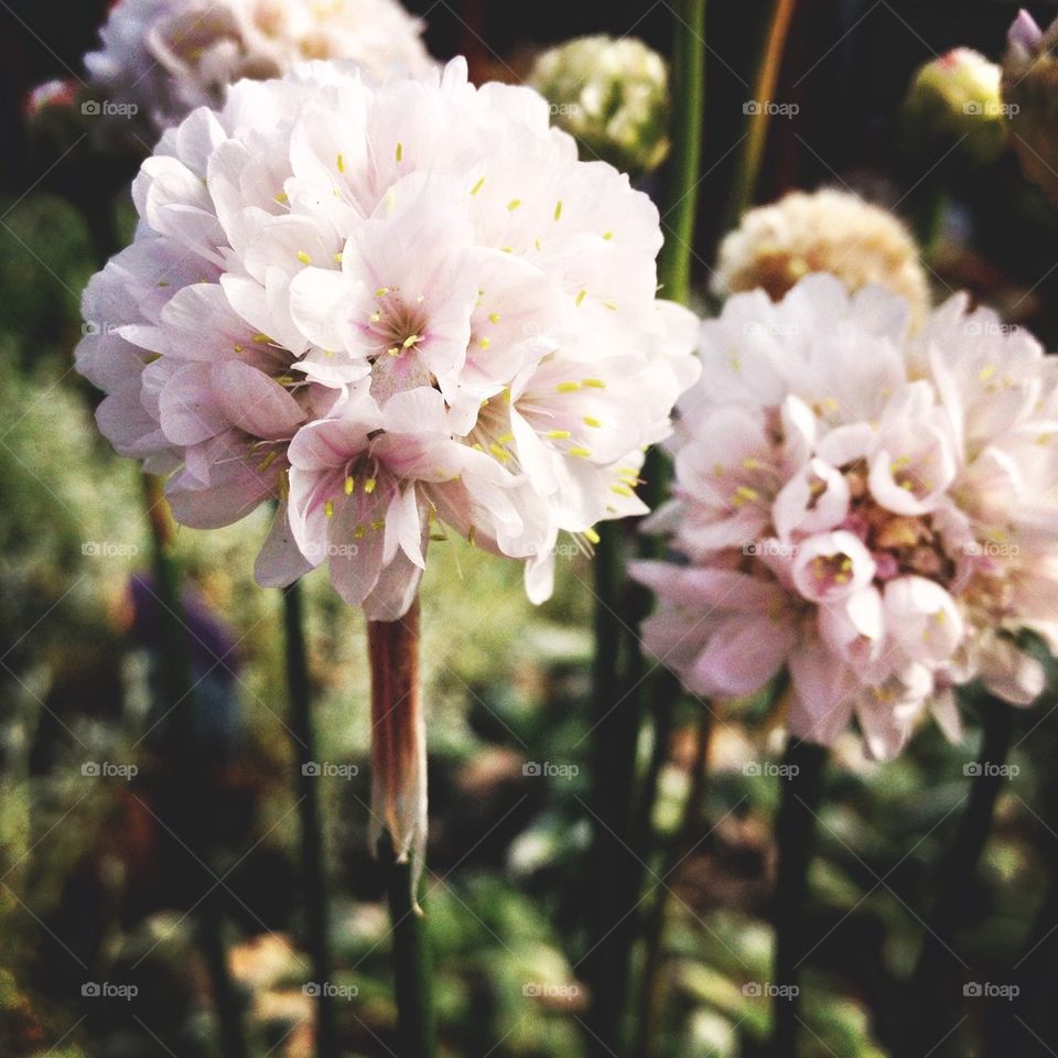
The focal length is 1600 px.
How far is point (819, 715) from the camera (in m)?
0.109
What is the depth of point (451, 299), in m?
0.091
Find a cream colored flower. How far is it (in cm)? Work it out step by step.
Position in the image: (821, 247)
Opposite edges: (722, 245), (918, 254)
Apparent size = √((918 − 722)² + (254 − 245)²) = 196 px
Physical size ≈ 1.7 cm
Depth = focal length × physical size / apparent size = 1600 × 1.7 / 196 = 13.9 cm
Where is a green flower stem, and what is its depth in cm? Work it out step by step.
Position in the image: (632, 602)
Opposite edges: (593, 1049), (693, 0)
Apparent size = √((693 − 593)² + (1049 − 0)²) = 1054 px
Physical size ≈ 8.2 cm
Depth = focal length × physical size / apparent size = 1600 × 8.2 / 1054 = 12.4 cm
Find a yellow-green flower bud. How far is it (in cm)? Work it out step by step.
Position in the image: (608, 99)
Opposite edges: (558, 47), (664, 159)
Apparent size = √((664 − 558)² + (159 − 47)²) = 154 px
Physical size ≈ 1.2 cm
Depth = focal length × physical size / apparent size = 1600 × 1.2 / 154 = 12.5 cm
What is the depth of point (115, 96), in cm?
12.2
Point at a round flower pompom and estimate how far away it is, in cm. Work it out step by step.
Position in the image: (386, 328)
Opposite edges: (95, 276), (694, 377)
Apparent size = √((694 − 95)² + (377 − 276)²) = 607 px
Physical size ≈ 3.5 cm
Depth = focal length × physical size / apparent size = 1600 × 3.5 / 607 = 9.2 cm
